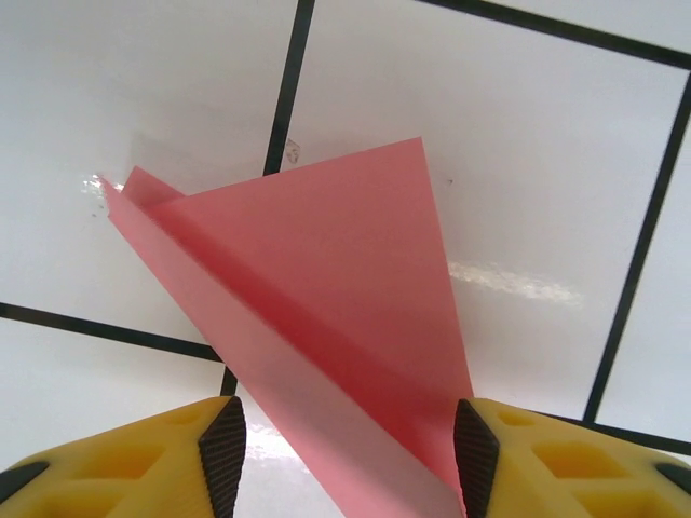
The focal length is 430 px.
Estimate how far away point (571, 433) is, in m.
0.073
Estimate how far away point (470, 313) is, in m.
0.114
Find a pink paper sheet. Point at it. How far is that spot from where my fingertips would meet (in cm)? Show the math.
Where the fingertips would meet: pixel (349, 417), depth ≈ 9.4 cm
Pink paper sheet: pixel (308, 272), depth ≈ 10.9 cm
Ahead = object depth - fingertip depth = 10.9 - 9.4 = 1.5 cm
Right of the fingertips ≈ -1.0 cm
Down from the fingertips ≈ -3.1 cm
Distance = √(ahead² + right² + down²) = √(1.5² + (-1.0)² + (-3.1)²) = 3.6 cm
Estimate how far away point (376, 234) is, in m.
0.109
